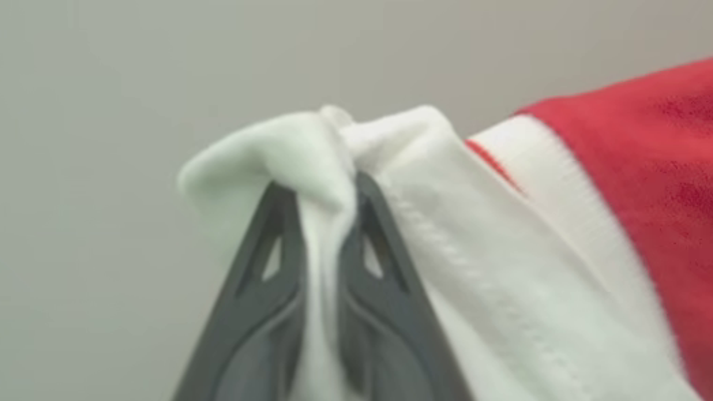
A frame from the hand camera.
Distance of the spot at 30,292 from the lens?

About 15.0 inches

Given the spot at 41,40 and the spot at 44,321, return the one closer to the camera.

The spot at 41,40

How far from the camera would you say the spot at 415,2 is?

About 13.9 inches

